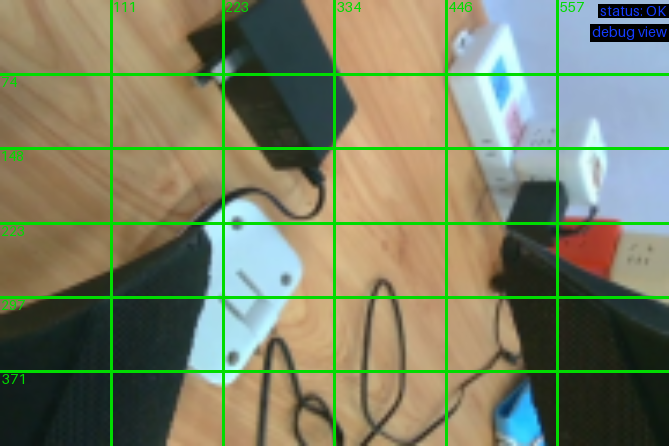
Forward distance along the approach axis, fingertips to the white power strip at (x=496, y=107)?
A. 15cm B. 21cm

B

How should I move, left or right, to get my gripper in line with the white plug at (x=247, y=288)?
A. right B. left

B

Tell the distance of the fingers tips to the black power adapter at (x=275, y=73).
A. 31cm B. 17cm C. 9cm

C

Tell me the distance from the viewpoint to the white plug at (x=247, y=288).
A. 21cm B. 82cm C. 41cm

A

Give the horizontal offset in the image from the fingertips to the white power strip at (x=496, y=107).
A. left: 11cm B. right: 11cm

B

